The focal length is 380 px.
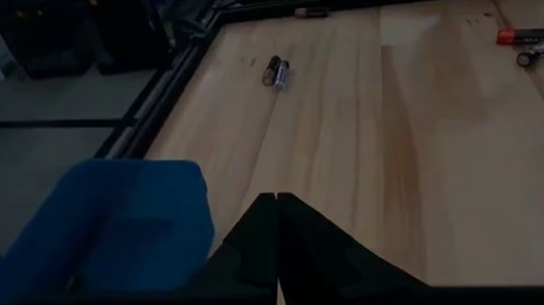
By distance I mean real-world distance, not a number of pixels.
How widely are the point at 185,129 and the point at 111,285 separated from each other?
7.51 inches

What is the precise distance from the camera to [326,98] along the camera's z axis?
421 millimetres

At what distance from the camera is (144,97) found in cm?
214.4

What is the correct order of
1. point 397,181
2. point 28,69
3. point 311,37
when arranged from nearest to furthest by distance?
point 397,181 < point 311,37 < point 28,69

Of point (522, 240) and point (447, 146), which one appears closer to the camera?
point (522, 240)

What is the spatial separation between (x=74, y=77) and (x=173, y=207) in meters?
2.61

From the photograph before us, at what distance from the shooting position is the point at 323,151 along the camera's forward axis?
362mm

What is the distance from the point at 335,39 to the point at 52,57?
2.61 meters

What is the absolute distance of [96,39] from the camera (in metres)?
2.36

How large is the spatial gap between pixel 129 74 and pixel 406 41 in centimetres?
223.8

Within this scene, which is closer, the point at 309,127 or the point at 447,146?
the point at 447,146

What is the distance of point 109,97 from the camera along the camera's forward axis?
2.22 m

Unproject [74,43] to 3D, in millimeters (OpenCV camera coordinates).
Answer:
(-1318, -726, 2411)

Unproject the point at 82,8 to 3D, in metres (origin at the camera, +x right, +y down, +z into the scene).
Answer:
(-1.166, -0.886, 2.222)

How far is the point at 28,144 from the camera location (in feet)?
6.57

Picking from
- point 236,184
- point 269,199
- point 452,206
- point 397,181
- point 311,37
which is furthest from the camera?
point 311,37

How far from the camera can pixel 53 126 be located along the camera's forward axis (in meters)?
2.09

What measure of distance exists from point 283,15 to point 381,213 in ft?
1.31

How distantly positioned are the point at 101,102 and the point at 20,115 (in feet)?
1.91

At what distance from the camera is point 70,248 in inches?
12.11

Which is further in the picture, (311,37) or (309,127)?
(311,37)

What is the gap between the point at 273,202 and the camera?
0.317 feet

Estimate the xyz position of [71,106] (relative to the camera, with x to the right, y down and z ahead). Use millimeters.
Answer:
(-1223, -279, 2220)
